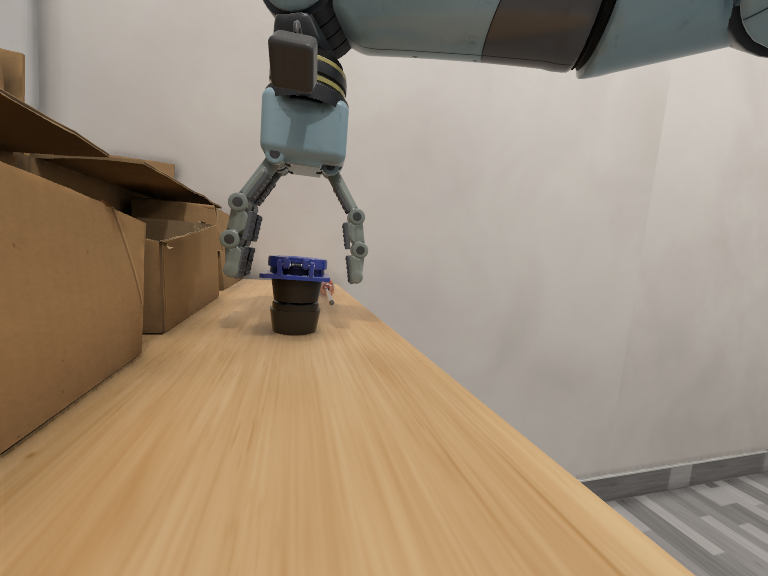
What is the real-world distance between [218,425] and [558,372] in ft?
3.600

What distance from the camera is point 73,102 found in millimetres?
591

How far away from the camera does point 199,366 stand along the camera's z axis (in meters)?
0.187

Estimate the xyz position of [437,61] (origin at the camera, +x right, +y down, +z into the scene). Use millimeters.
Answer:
(133, -564, 773)

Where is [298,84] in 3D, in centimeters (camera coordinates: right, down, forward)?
(-4.9, -11.7, 17.8)

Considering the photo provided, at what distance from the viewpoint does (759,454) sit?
136.0 cm

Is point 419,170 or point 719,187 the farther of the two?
point 719,187

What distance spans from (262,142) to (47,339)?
0.185 metres

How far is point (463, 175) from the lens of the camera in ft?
2.718

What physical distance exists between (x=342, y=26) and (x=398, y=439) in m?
0.299

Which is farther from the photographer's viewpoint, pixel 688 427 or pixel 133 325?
pixel 688 427

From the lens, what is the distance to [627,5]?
0.185m

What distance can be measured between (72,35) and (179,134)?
22.9cm

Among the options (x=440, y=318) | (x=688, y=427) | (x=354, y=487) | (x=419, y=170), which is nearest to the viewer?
(x=354, y=487)

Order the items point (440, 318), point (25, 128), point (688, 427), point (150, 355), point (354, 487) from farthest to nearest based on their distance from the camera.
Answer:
point (688, 427) → point (440, 318) → point (25, 128) → point (150, 355) → point (354, 487)

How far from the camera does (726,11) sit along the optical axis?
0.179m

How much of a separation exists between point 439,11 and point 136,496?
30.2cm

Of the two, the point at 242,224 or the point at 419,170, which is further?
the point at 419,170

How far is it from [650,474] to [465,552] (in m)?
1.603

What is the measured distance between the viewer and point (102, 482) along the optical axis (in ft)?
0.308

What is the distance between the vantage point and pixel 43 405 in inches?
4.59

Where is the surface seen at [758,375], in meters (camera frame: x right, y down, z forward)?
(1.571, 0.367, 1.302)

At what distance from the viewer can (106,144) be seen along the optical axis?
2.008 ft
